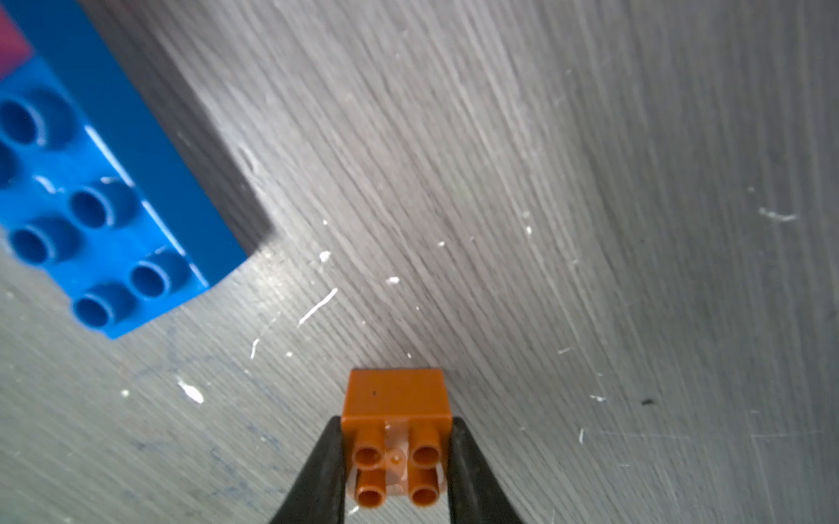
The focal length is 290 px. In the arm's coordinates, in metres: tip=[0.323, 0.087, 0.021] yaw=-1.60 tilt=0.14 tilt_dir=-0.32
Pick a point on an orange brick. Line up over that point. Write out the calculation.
Orange brick: at (396, 391)
Going straight down, the gripper lands at: (409, 430)
Gap right in the picture ≈ -0.004 m
Gap up in the picture ≈ 0.016 m
Picture right, in the arm's axes = (cos(yaw), sin(yaw)) = (cos(-1.60), sin(-1.60)) = (-0.029, -1.000)
Picture up, in the arm's axes = (-sin(yaw), cos(yaw)) = (1.000, -0.029)
Move = gap right × picture right + gap up × picture up = -0.004 × (-0.029, -1.000) + 0.016 × (1.000, -0.029) = (0.016, 0.004) m
Goal = tip + move = (0.323, 0.087) + (0.016, 0.004) = (0.339, 0.091) m
Length of the move = √(0.016² + 0.004²) = 0.016 m
Lined up already (within 0.02 m)? 0.016 < 0.02, so yes
